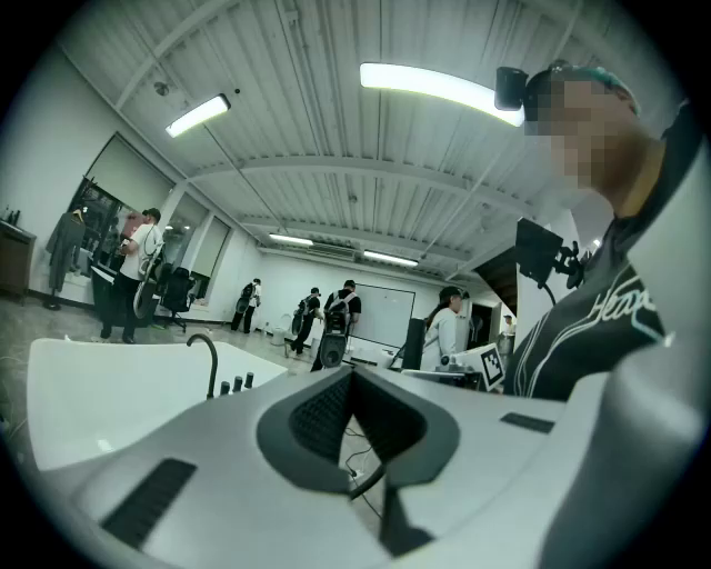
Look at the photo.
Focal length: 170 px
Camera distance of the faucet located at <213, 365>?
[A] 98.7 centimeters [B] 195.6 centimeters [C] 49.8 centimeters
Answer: [C]
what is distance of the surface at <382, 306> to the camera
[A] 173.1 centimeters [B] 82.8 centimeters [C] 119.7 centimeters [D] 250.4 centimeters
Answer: [D]
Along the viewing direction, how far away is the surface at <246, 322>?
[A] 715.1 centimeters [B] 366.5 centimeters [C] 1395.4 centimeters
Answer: [B]
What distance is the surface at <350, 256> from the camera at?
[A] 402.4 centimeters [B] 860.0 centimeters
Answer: [A]
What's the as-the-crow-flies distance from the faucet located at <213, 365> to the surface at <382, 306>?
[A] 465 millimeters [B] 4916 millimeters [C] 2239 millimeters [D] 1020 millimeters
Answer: [C]
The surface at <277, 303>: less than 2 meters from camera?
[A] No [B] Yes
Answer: [A]
